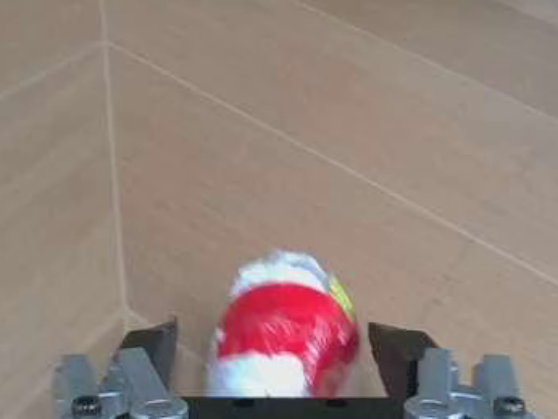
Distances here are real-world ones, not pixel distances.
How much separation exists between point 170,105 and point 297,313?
0.181 metres

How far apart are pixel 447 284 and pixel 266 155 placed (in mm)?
110

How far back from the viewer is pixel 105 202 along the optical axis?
0.285 metres

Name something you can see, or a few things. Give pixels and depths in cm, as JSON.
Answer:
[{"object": "red-and-white wrapper", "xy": [283, 326], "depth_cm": 19.6}]

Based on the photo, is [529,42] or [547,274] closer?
[547,274]

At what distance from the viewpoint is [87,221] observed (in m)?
0.275

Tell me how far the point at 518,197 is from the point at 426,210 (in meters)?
0.058

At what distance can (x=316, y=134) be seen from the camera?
1.143ft

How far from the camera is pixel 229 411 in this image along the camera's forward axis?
0.144 meters

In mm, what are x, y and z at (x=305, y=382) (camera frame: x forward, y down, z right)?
(190, 52, 8)

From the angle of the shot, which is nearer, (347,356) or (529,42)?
(347,356)

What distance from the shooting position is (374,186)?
0.328 metres

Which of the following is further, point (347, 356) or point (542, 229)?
point (542, 229)

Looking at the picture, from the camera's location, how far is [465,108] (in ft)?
1.292

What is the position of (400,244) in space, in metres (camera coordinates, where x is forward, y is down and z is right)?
(0.302, 0.016, 0.057)

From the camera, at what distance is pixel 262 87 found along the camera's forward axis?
0.370 m

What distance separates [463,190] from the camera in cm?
33.8

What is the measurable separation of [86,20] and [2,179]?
149 millimetres
